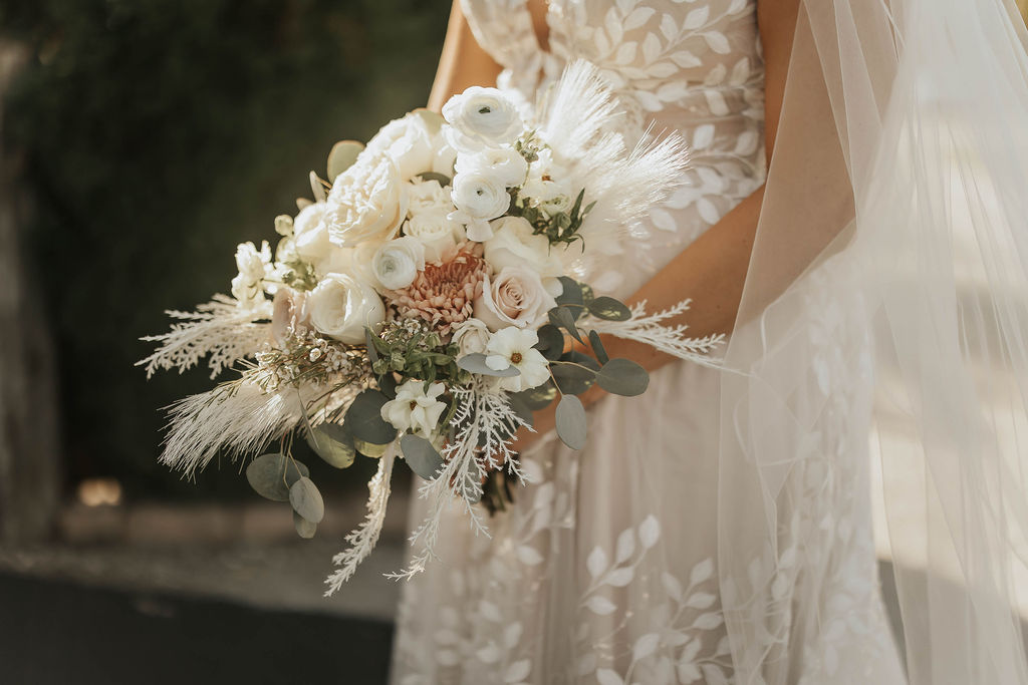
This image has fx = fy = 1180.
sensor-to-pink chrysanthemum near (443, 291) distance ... 88.6 cm
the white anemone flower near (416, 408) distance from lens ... 86.0 cm
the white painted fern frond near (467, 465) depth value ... 85.4 cm
